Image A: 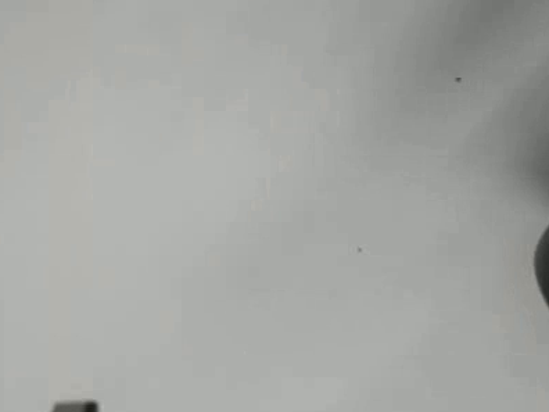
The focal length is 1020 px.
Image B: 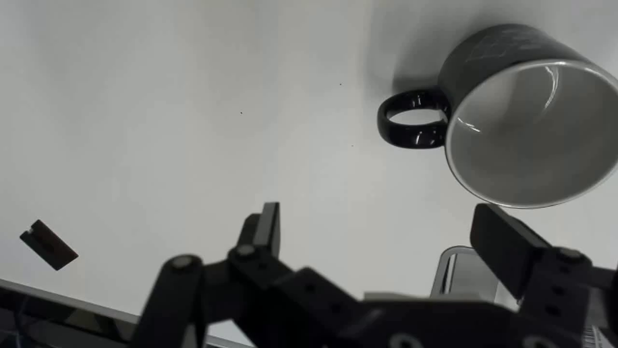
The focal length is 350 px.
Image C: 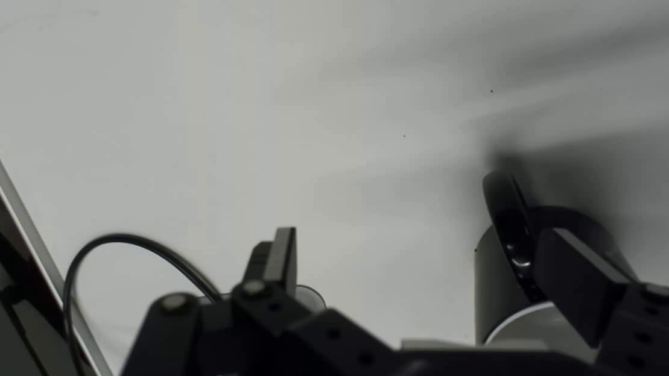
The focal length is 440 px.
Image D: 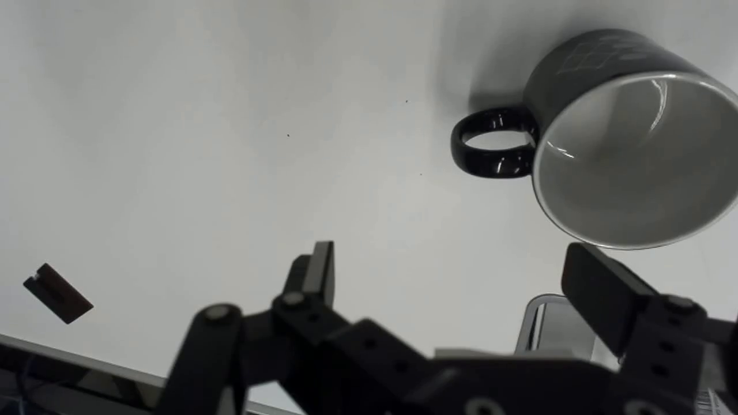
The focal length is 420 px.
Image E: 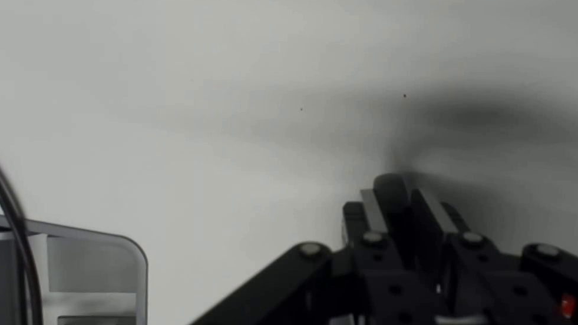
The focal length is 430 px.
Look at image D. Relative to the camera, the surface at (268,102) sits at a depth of 0.32 m.
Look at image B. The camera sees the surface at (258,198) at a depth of 0.38 m.
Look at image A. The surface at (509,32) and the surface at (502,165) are 0.04 m apart.
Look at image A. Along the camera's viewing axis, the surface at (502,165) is 0.29 m out.
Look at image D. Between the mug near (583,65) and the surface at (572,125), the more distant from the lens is the surface at (572,125).
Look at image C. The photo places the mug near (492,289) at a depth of 0.22 m.
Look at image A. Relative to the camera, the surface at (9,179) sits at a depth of 0.32 m.
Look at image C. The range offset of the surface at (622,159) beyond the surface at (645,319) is 0.15 m.
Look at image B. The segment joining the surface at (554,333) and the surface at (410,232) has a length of 0.28 m.
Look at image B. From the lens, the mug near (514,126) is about 0.27 m away.
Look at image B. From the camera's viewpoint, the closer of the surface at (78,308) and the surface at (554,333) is the surface at (554,333).
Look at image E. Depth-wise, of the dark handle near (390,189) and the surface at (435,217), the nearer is the surface at (435,217).
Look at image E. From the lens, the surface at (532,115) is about 0.22 m away.
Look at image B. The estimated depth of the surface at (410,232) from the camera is 0.35 m.
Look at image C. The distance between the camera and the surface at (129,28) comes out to 0.31 m.
